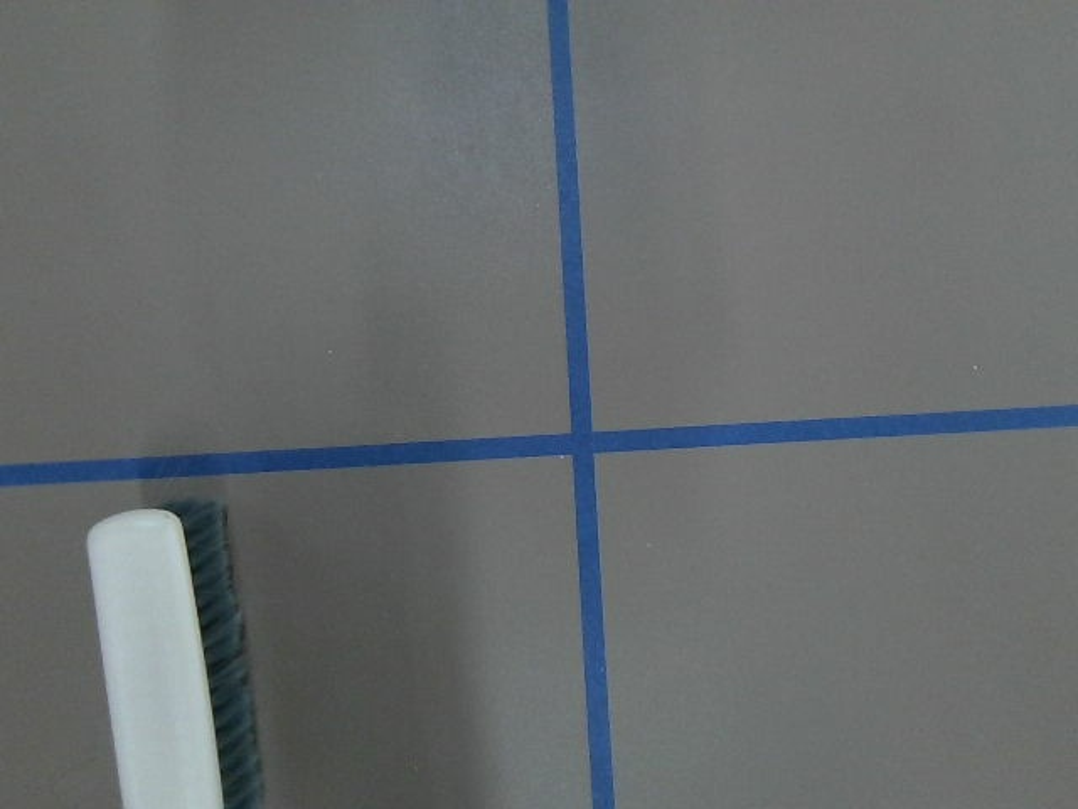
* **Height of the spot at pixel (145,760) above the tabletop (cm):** 5
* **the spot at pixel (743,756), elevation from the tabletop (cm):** 0
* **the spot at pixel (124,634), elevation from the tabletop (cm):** 5
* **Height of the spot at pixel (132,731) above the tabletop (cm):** 5
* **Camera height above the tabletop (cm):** 36
